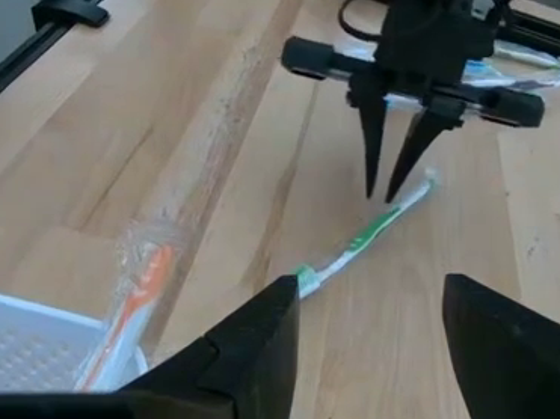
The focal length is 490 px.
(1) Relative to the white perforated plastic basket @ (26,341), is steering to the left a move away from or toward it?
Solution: toward
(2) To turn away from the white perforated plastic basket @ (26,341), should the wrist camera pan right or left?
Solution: right
